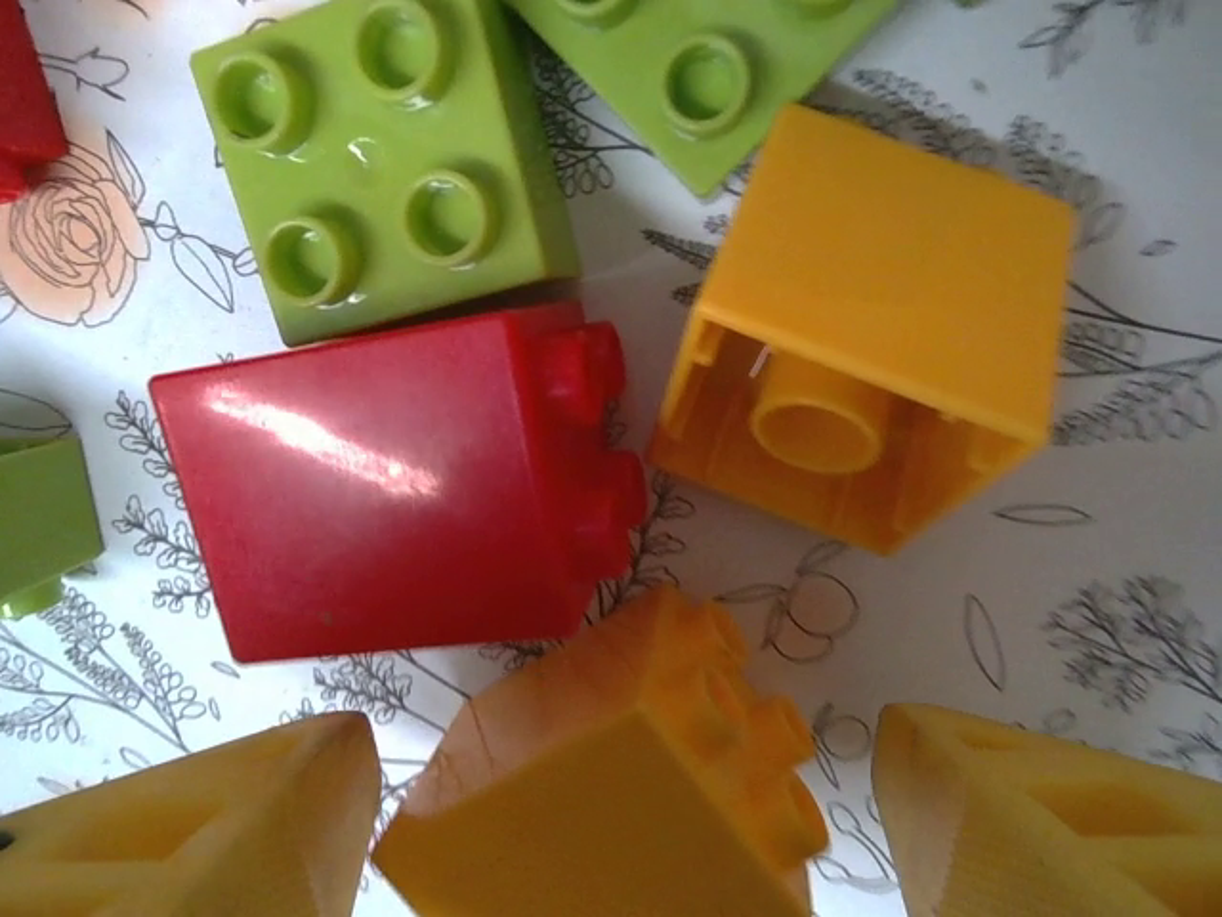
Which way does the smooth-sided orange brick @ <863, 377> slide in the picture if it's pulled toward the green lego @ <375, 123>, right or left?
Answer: left
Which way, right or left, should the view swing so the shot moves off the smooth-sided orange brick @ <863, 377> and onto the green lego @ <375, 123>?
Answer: left
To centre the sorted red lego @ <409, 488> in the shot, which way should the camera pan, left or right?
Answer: left
